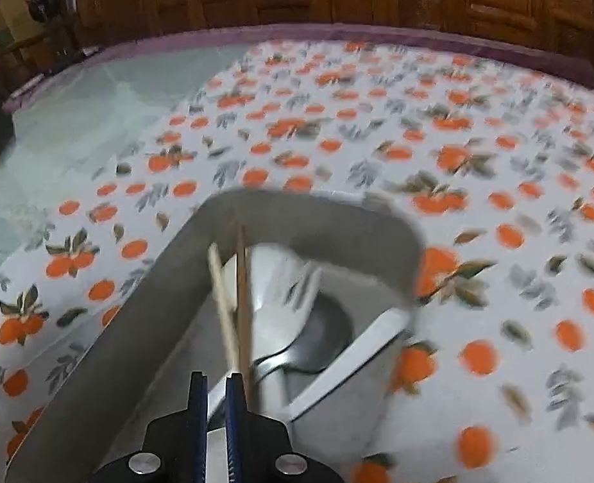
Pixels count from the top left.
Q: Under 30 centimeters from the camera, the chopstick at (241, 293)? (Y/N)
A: Y
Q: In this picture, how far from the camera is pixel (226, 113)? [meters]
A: I'd say 0.428 meters.
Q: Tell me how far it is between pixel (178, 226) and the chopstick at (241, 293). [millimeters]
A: Best guess: 117 millimeters.
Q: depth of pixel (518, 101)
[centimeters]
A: Depth: 40.5 centimeters.
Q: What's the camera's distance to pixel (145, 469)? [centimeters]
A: 6.7 centimeters from the camera.
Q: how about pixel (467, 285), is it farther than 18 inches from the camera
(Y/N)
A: N
